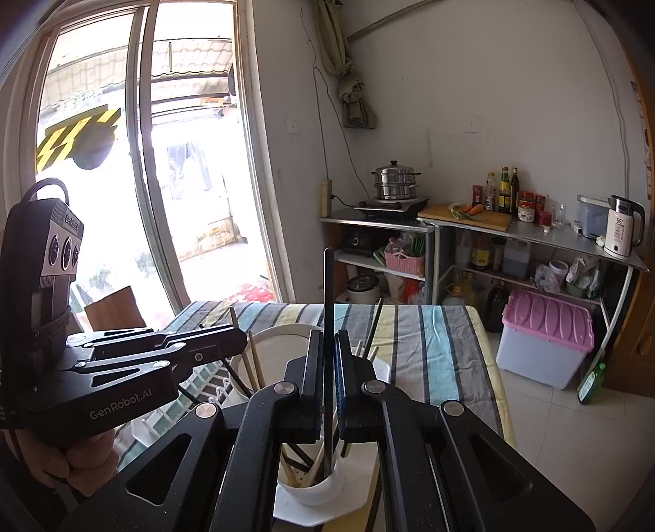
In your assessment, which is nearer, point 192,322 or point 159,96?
point 192,322

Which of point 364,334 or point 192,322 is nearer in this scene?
point 364,334

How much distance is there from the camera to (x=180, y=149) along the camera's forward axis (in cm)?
228.1

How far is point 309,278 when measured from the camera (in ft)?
5.373

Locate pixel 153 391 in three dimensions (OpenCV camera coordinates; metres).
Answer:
(-0.074, 0.050, 0.081)

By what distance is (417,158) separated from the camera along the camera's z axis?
4.676 feet

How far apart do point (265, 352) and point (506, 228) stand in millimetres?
1032

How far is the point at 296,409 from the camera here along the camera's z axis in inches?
2.84

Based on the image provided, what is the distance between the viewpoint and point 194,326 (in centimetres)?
56.0

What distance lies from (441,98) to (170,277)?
1.845 metres

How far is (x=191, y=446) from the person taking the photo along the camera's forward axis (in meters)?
0.050

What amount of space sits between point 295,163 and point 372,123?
663 millimetres

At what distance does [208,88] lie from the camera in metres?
2.193

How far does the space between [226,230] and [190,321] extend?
111.62 inches

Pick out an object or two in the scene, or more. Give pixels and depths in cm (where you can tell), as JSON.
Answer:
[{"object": "black chopstick", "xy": [328, 295]}, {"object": "white cup", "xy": [328, 483], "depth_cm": 17.1}]

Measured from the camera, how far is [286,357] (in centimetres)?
35.7

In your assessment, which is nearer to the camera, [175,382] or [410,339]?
[175,382]

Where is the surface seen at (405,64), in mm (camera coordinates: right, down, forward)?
(519, -1372, 1154)
